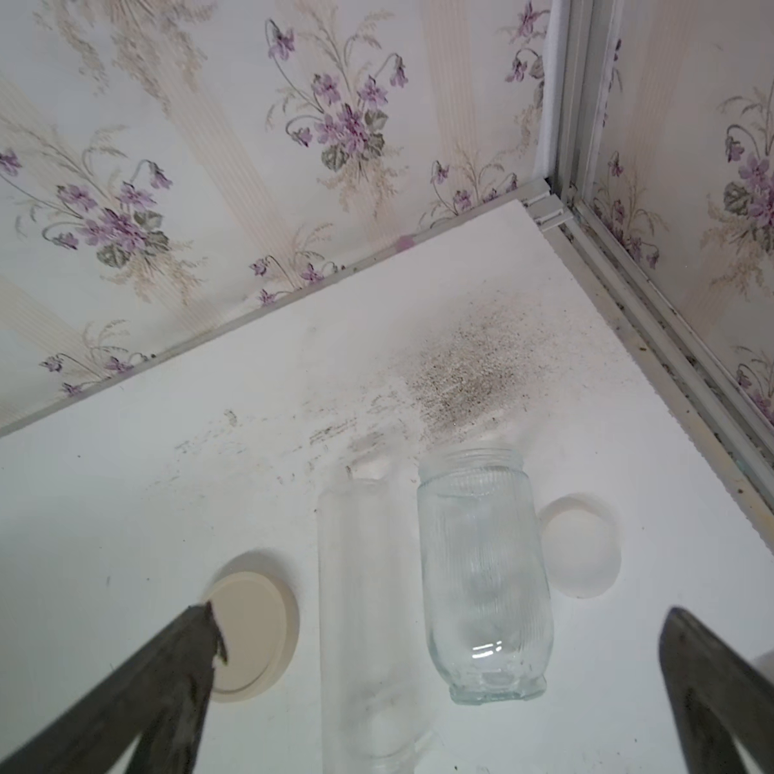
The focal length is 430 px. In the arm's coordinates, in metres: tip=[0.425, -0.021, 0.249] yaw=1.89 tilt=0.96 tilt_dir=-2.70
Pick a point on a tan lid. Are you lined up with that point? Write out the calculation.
Tan lid: at (257, 624)
Spot straight below the gripper: (491, 631)
Error right in the picture: about -0.173 m
Error up in the picture: about 0.001 m
Picture right, in the arm's axes = (cos(yaw), sin(yaw)) = (cos(1.89), sin(1.89)) = (-0.314, 0.949)
Picture up, in the arm's axes = (-sin(yaw), cos(yaw)) = (-0.949, -0.314)
Move = error right * picture right + error up * picture up = -0.173 * (-0.314, 0.949) + 0.001 * (-0.949, -0.314) = (0.053, -0.164) m
New position = tip + move = (0.425, -0.021) + (0.053, -0.164) = (0.478, -0.185) m
Length of the move = sqrt(0.053^2 + (-0.164)^2) = 0.172 m
Lined up (within 0.02 m)? 0.172 >= 0.02, so no
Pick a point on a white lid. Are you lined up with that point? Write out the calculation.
White lid: at (580, 545)
Spot straight below the gripper: (491, 631)
Error right in the picture: about 0.068 m
Error up in the picture: about 0.052 m
Picture right, in the arm's axes = (cos(yaw), sin(yaw)) = (cos(1.89), sin(1.89)) = (-0.314, 0.949)
Picture up, in the arm's axes = (-sin(yaw), cos(yaw)) = (-0.949, -0.314)
Move = error right * picture right + error up * picture up = 0.068 * (-0.314, 0.949) + 0.052 * (-0.949, -0.314) = (-0.071, 0.048) m
New position = tip + move = (0.425, -0.021) + (-0.071, 0.048) = (0.354, 0.027) m
Length of the move = sqrt((-0.071)^2 + 0.048^2) = 0.086 m
Lined up (within 0.02 m)? 0.086 >= 0.02, so no
